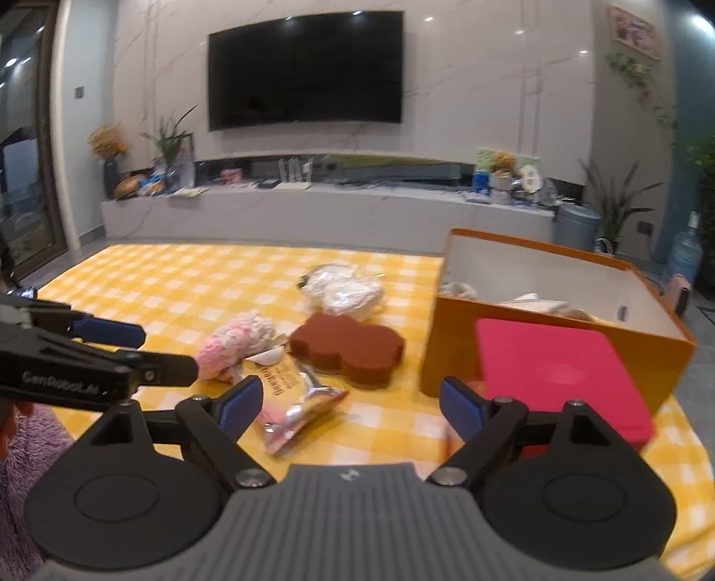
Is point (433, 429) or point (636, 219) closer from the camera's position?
point (433, 429)

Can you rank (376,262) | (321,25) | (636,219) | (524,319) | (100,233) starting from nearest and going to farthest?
(524,319) < (376,262) < (321,25) < (636,219) < (100,233)

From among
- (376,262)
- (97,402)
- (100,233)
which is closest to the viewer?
(97,402)

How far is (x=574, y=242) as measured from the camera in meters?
1.381

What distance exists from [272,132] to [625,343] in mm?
2082

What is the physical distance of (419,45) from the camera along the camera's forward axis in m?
1.438

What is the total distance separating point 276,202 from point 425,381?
169.9cm

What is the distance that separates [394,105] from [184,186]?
1.514 metres

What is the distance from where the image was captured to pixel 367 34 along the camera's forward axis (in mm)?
1380

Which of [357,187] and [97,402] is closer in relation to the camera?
[97,402]

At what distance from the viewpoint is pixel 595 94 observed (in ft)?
4.313

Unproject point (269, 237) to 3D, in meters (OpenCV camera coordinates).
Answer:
(-0.503, -0.379, 1.921)

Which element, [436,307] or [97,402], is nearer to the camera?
[97,402]

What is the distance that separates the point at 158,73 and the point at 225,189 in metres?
1.173

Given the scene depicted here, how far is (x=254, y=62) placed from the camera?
1.544 m

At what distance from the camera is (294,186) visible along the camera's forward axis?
5.981ft

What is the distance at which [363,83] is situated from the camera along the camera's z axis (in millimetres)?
1536

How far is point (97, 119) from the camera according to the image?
6.045ft

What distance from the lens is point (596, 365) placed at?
0.185m

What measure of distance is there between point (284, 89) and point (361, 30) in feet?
1.831

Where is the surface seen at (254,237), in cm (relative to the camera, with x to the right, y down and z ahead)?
(-60.7, -38.7, 194.2)

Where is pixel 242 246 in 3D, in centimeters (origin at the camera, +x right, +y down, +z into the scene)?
(-24.0, -11.6, 68.5)

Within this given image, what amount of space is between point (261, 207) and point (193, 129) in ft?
2.810
